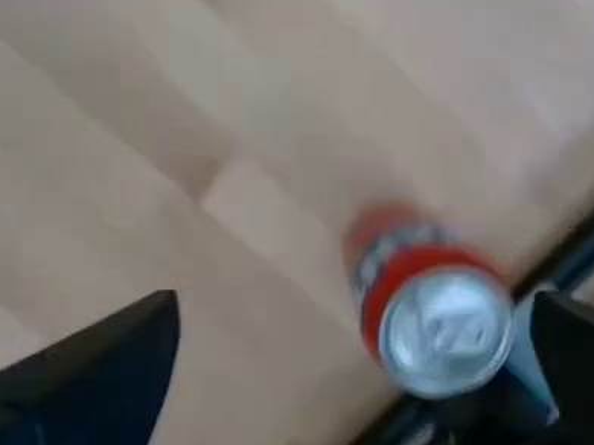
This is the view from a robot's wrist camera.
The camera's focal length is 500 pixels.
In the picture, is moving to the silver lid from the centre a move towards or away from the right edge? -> towards
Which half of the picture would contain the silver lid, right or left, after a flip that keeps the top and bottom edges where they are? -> left
